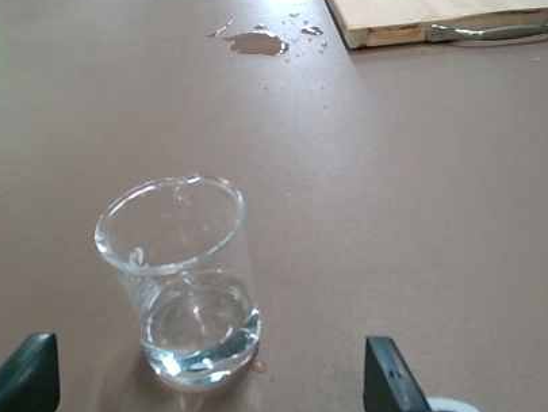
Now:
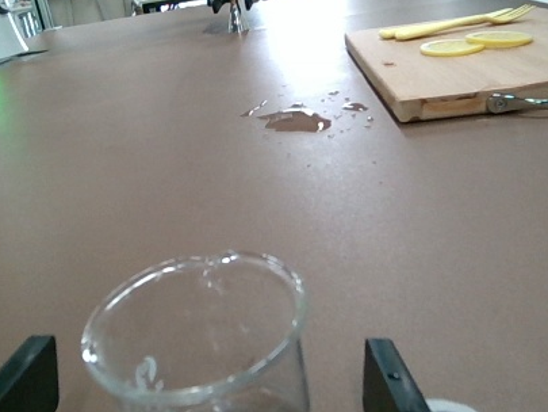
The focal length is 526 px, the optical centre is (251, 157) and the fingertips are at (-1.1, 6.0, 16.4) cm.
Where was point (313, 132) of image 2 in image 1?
[272, 55]
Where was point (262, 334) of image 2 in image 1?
[217, 232]
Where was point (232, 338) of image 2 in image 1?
[196, 234]
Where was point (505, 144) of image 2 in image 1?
[436, 73]
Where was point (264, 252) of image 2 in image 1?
[220, 176]
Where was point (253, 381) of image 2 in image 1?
[211, 261]
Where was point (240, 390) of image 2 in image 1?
[201, 268]
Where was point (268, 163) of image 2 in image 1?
[230, 85]
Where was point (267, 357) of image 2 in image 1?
[219, 243]
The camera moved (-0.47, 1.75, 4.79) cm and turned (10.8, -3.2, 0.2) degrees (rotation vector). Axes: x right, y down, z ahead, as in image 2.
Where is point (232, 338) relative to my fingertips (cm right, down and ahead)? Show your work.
Same point in image 1: (196, 234)
Lens distortion: small
Without the rotation = (196, 234) rotated by (-10.8, 3.2, -0.2) degrees = (224, 339)
Disparity in x = 224 - 232 = -8 px, too small to triangulate
Depth: about 19.2 cm
Right of the camera = (x - centre x) * depth / focal length = (232 - 251) * 19.2 / 526 = -0.7 cm
Down from the camera = (y - centre y) * depth / focal length = (338 - 157) * 19.2 / 526 = 6.6 cm
Offset = (right, down, depth) - fingertips = (-0.7, 6.6, 19.2) - (-1.1, 6.0, 16.4) = (0.4, 0.6, 2.8) cm
Would the fingertips close on that exact spot? no
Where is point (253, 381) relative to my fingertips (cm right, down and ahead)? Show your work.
Same point in image 1: (211, 261)
Lens distortion: small, but the parallax is too slight for a reliable depth
Depth: about 16.0 cm
Right of the camera = (x - centre x) * depth / focal length = (253 - 251) * 16.0 / 526 = 0.1 cm
Down from the camera = (y - centre y) * depth / focal length = (381 - 157) * 16.0 / 526 = 6.8 cm
Offset = (right, down, depth) - fingertips = (0.1, 6.8, 16.0) - (-1.1, 6.0, 16.4) = (1.2, 0.8, -0.4) cm
Would the fingertips close on that exact spot? yes
